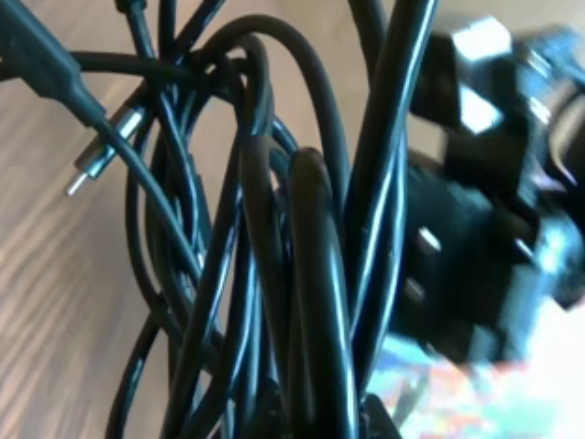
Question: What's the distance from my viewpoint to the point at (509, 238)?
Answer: Depth: 23.0 cm.

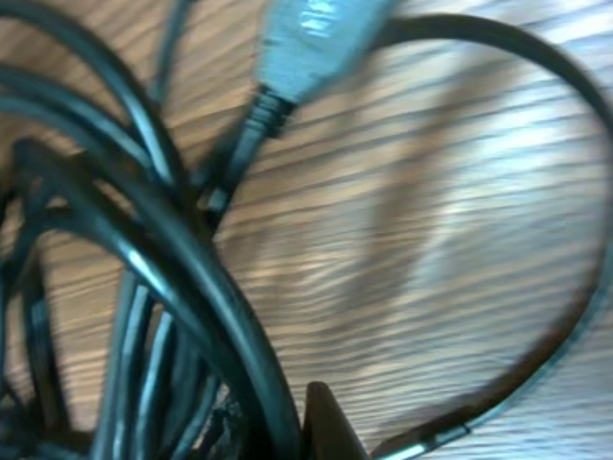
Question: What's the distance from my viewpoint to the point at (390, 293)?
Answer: Depth: 18.7 cm.

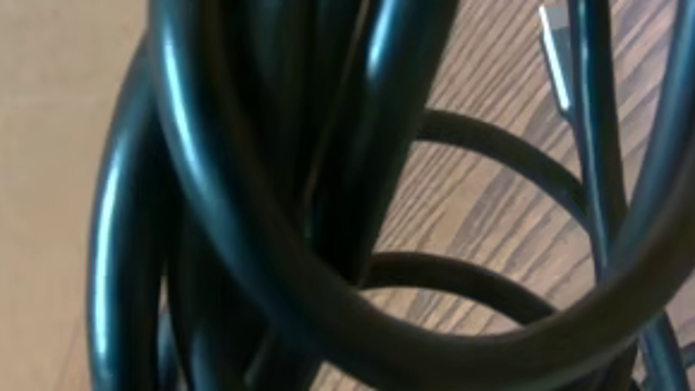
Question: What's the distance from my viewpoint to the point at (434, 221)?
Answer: Depth: 34.5 cm.

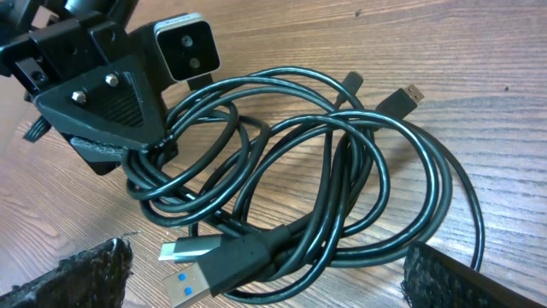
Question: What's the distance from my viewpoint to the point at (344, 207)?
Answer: Depth: 12.3 cm.

